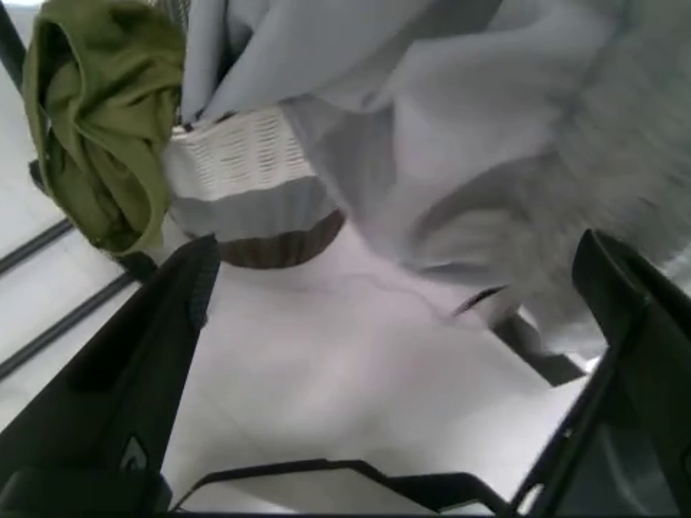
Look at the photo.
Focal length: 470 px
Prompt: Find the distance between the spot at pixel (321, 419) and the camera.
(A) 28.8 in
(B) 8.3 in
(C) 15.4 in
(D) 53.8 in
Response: (A) 28.8 in

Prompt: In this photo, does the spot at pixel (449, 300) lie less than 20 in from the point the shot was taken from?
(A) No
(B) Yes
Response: (A) No

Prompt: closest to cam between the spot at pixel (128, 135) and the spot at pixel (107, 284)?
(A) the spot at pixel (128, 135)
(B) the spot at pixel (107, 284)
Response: (A) the spot at pixel (128, 135)

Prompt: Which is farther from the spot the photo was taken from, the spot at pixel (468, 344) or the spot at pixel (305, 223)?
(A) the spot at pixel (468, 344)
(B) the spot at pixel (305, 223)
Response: (A) the spot at pixel (468, 344)

